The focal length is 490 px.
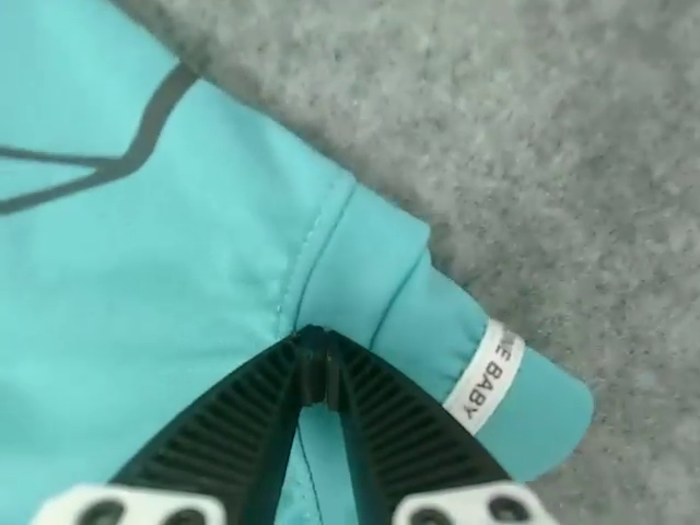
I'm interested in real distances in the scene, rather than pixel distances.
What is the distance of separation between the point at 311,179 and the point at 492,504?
72 mm

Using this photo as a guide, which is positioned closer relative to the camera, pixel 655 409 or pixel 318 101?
pixel 318 101

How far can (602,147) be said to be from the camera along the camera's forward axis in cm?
12.0

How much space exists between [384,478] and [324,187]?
0.200 ft

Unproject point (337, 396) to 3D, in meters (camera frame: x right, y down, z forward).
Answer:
(-0.005, 0.031, 0.115)

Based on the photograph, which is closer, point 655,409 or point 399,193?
point 399,193

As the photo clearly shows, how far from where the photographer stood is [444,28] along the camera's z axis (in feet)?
0.36

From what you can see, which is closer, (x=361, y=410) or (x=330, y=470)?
(x=361, y=410)

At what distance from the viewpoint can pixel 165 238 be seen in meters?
0.11

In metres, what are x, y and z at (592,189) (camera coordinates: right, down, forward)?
(0.057, -0.018, 0.122)

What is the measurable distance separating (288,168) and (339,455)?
7.2 centimetres

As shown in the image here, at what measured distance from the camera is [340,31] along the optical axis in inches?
4.18

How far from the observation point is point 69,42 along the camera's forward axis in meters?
0.10

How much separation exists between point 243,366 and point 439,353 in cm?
4.6

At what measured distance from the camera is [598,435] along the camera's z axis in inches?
5.58

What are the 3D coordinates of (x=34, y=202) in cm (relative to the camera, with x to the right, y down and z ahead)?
(-7.2, -1.3, 10.9)

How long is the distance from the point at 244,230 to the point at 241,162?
0.01 meters

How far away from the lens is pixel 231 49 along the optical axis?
10.5 centimetres

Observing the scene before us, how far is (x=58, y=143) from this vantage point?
0.11 meters

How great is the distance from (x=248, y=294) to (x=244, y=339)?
12 mm

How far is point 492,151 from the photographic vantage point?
0.383ft
